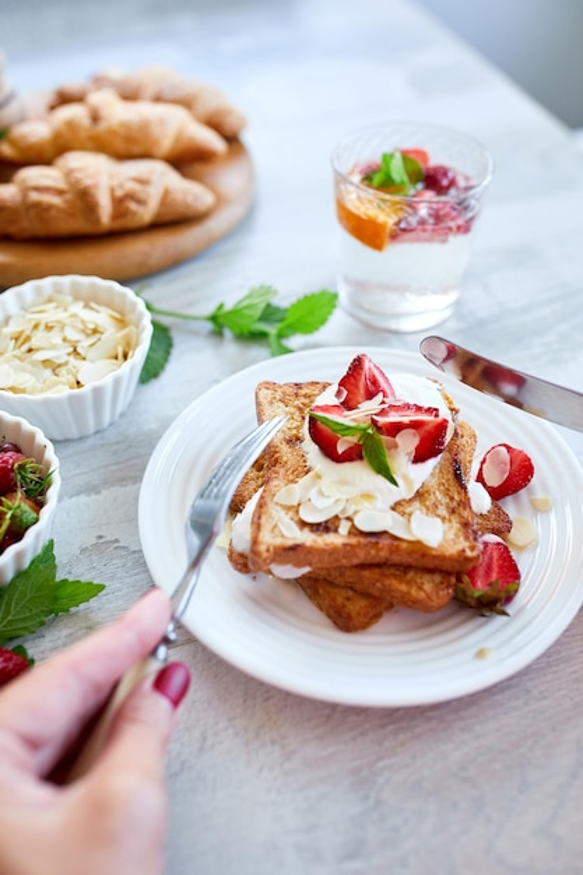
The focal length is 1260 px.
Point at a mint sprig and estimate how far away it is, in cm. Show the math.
Position in the image: (246, 323)
Edges: (150, 344), (336, 302)
Span in the image = √((336 − 150)² + (344 − 302)²) = 191 px
Actual span ≈ 9.8 cm
Depth = focal length × actual span ÷ span in the image = 1260 × 9.8 ÷ 191 = 64.6 cm
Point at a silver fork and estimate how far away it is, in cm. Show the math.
Position in the image: (185, 587)
Edges: (70, 780), (277, 417)
Span in the image = √((277 − 70)² + (780 − 417)²) = 418 px
Actual span ≈ 16.5 cm
Depth = focal length × actual span ÷ span in the image = 1260 × 16.5 ÷ 418 = 49.7 cm
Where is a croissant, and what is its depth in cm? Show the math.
Position in the image: (162, 91)
Edges: (58, 88), (242, 113)
Span in the image = √((242 − 58)² + (113 − 88)²) = 186 px
Actual span ≈ 11.3 cm
Depth = focal length × actual span ÷ span in the image = 1260 × 11.3 ÷ 186 = 76.5 cm
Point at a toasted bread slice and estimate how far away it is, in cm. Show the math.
Position in the image: (369, 577)
Edges: (257, 387), (431, 611)
Span in the image = √((431 − 257)² + (611 − 387)²) = 284 px
Actual span ≈ 11.1 cm
Depth = focal length × actual span ÷ span in the image = 1260 × 11.1 ÷ 284 = 49.2 cm
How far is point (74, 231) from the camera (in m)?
0.67
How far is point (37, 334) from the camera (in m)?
0.59
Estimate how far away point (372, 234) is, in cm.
62.5
